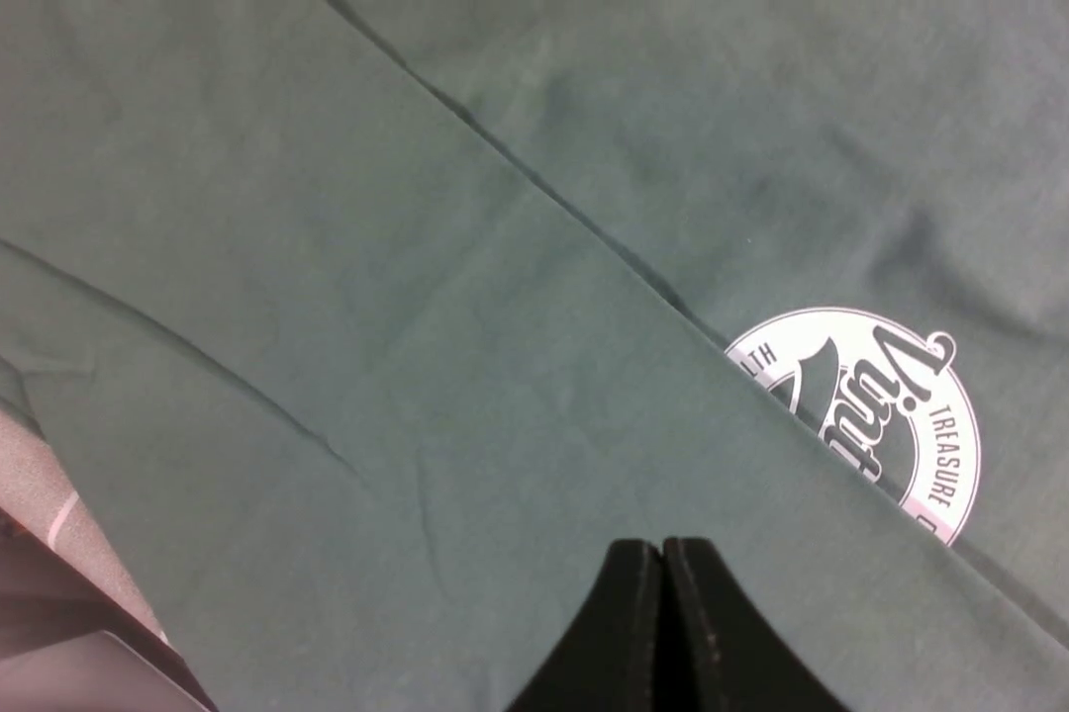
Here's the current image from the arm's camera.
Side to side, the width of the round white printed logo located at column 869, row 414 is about 2 in.
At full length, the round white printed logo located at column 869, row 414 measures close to 3 in.
